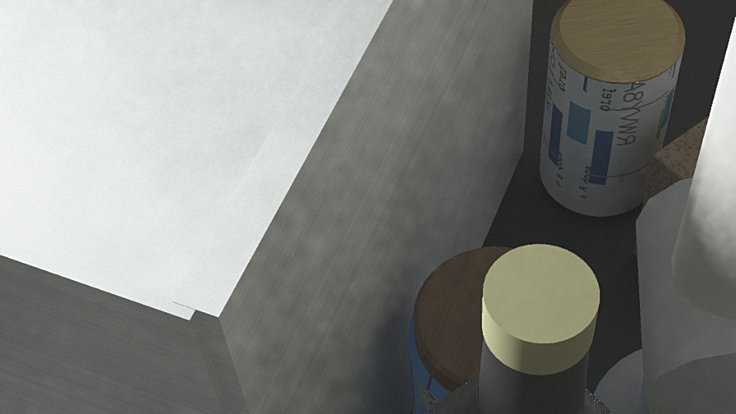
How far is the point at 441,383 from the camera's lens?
0.490 m

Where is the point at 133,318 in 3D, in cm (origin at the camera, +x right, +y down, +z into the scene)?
(-6.7, 3.2, 35.4)

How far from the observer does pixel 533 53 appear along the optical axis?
2.518 feet

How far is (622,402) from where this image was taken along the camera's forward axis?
1.932ft

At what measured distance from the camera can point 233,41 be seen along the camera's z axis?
0.399 metres

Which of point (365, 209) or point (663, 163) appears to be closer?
point (365, 209)

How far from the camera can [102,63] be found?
0.397 meters

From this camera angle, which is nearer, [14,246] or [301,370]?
[14,246]

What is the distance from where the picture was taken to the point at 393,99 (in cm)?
43.9

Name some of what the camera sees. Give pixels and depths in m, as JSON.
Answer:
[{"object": "can", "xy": [608, 101], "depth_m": 0.608}]

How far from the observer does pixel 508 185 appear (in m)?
0.710

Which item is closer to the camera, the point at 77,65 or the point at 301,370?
the point at 77,65

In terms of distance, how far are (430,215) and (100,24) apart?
0.631ft

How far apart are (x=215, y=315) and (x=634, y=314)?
1.205ft

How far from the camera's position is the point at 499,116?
0.629 m

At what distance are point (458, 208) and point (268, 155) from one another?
24.0cm

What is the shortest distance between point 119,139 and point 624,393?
1.024ft

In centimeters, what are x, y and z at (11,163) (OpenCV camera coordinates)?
(-10.9, -1.3, 37.6)
